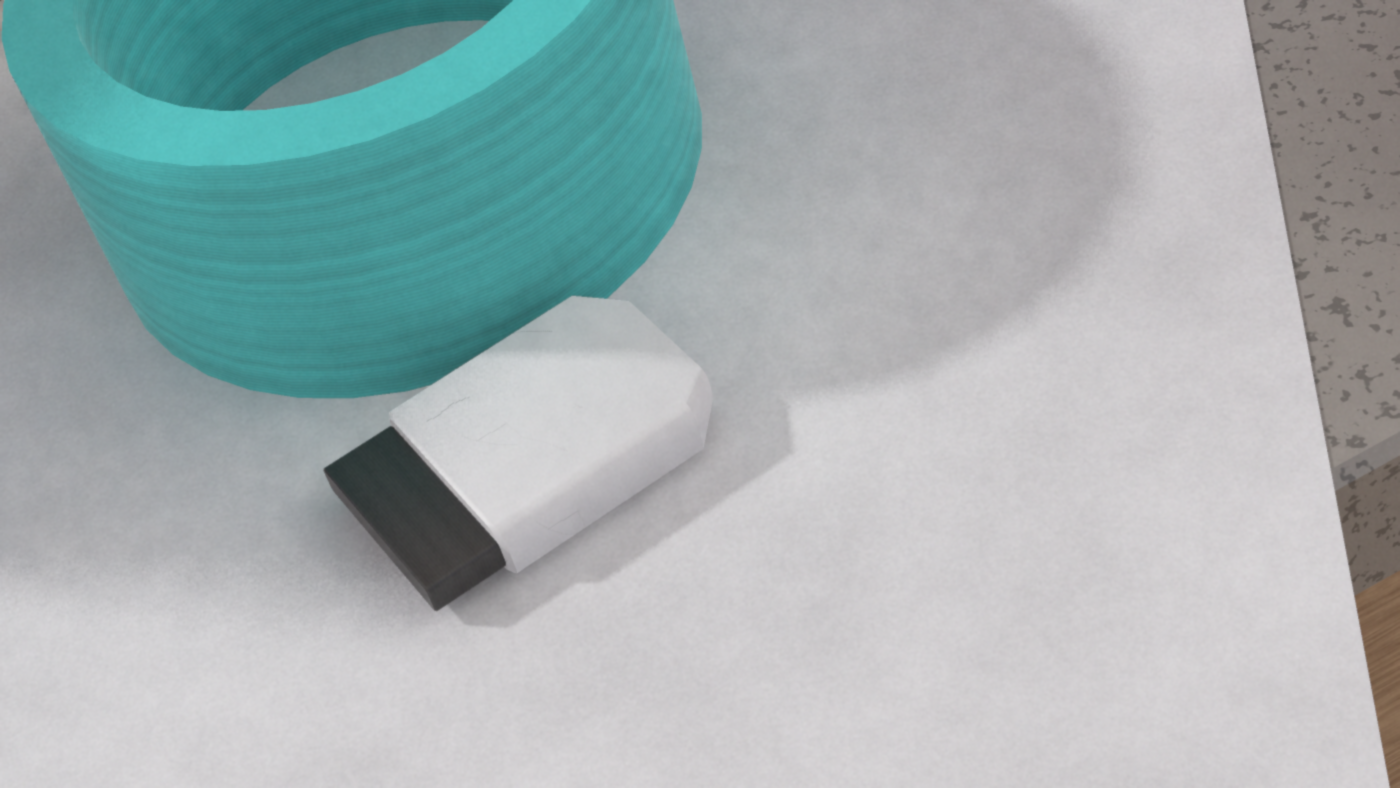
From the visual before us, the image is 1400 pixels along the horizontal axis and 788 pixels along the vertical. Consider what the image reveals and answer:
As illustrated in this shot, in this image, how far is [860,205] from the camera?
14.68 inches

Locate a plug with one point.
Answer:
(525,445)

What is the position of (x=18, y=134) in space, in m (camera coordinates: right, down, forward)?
(-0.118, -0.045, 0.425)

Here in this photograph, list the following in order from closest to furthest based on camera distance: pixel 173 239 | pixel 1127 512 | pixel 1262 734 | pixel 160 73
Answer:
pixel 1262 734, pixel 1127 512, pixel 173 239, pixel 160 73

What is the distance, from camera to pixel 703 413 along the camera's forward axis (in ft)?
1.125

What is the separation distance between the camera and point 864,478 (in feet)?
1.105

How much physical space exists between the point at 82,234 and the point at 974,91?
0.485 feet

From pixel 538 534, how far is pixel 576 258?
4.8 centimetres

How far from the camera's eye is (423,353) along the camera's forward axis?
0.360m

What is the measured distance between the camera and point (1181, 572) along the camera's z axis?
12.44 inches

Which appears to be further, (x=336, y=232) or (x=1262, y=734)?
(x=336, y=232)

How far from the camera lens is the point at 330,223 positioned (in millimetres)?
339

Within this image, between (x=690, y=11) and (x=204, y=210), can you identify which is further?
(x=690, y=11)

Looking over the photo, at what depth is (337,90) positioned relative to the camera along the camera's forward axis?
0.416 metres

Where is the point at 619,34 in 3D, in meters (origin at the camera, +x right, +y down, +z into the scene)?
(-0.012, -0.051, 0.350)

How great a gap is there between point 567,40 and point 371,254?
0.041 m

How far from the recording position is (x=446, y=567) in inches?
12.99

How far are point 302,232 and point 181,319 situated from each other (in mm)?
36
